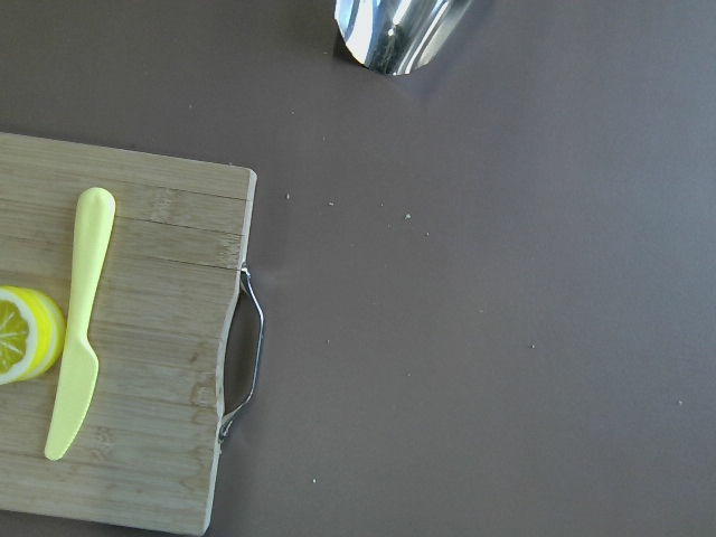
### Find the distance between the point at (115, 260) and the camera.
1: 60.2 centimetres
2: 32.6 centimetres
2: 32.6 centimetres

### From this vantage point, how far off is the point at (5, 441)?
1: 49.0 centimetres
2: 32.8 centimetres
2: 32.8 centimetres

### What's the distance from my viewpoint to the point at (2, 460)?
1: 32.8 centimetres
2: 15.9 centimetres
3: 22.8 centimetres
1: 32.8 centimetres

